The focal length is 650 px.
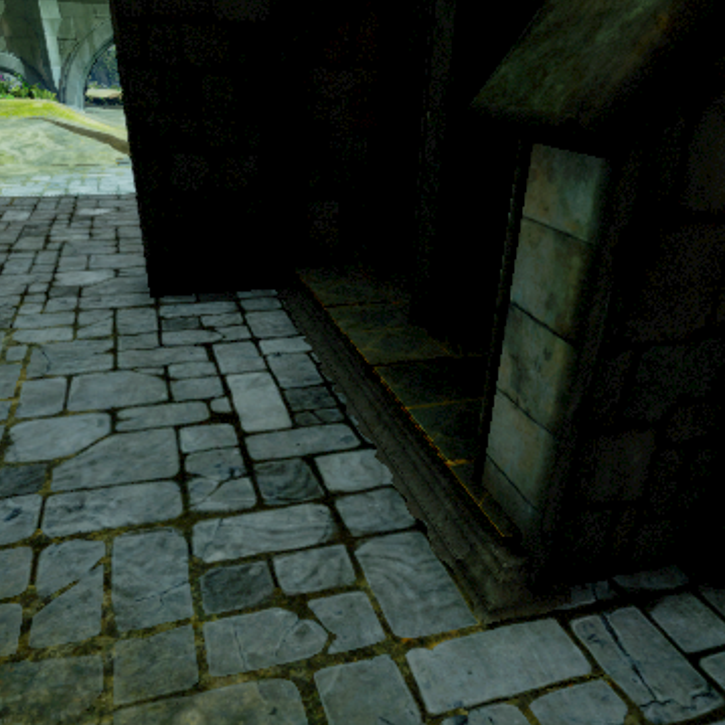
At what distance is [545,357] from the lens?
333 cm

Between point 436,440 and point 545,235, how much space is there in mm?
1780

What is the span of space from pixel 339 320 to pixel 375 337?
1.98 feet

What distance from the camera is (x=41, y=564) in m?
3.68

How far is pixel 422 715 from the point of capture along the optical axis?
2820 millimetres

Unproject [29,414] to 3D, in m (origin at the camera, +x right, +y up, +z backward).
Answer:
(-2.78, -0.46, -5.34)

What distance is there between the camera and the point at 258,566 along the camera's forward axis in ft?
12.2

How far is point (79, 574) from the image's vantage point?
3605mm

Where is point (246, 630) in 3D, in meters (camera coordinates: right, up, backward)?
(-0.62, -1.43, -3.26)

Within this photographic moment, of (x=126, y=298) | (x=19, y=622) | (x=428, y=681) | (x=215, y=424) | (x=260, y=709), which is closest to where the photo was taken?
(x=260, y=709)

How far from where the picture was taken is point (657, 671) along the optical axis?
310cm

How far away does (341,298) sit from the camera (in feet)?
23.9

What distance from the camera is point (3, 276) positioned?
8777mm

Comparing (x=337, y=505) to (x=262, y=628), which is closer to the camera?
(x=262, y=628)

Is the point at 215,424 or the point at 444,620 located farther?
the point at 215,424

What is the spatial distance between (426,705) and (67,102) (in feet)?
120

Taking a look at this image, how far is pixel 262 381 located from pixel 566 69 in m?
3.98

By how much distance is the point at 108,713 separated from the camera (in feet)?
9.08

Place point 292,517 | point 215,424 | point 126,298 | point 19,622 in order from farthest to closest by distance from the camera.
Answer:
point 126,298
point 215,424
point 292,517
point 19,622

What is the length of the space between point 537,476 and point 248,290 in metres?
5.78

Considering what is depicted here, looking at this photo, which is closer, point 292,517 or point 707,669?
point 707,669

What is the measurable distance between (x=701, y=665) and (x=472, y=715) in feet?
4.11

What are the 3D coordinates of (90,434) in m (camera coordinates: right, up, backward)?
(-2.17, -0.60, -5.07)
